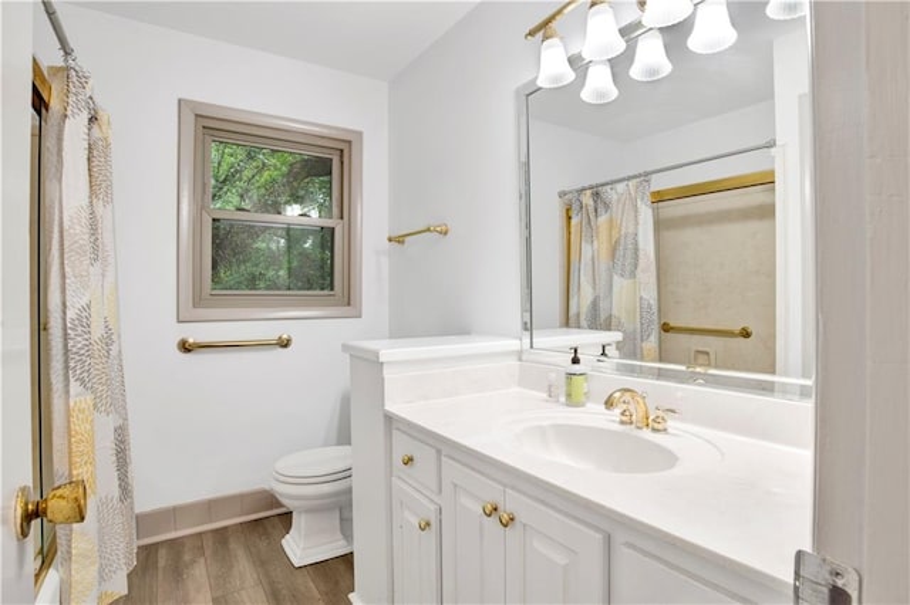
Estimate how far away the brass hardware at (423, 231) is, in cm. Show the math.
Edge pixels: (387, 241), (449, 228)
Real size ~ 29.6 cm
Apparent size = sqrt((449 - 387)**2 + (241 - 228)**2) = 63 px
Focal length ~ 480 px
Depth = focal length * real size / apparent size = 480 * 29.6 / 63 = 225.5 cm
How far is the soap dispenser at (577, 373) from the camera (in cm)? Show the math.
Edge pixels: (576, 347), (576, 407)
Real size ~ 18.5 cm
Apparent size = 407 - 347 = 60 px
Depth = focal length * real size / apparent size = 480 * 18.5 / 60 = 148.0 cm
